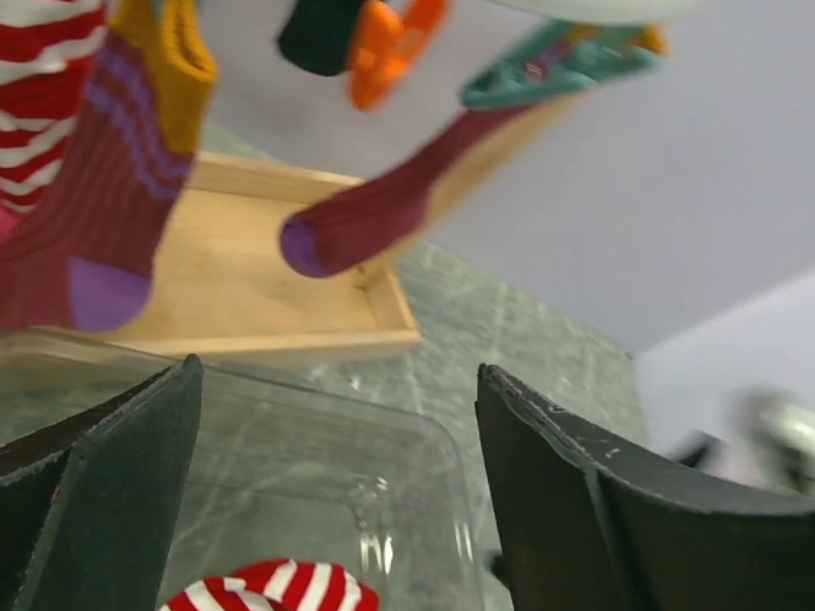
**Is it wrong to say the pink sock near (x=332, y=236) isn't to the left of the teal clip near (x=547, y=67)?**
yes

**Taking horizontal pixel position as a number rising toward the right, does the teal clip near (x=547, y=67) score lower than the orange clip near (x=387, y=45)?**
no

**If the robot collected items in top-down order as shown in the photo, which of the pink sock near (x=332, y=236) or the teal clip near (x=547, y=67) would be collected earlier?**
the teal clip

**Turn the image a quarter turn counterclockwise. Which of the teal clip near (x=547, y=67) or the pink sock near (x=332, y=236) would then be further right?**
the pink sock

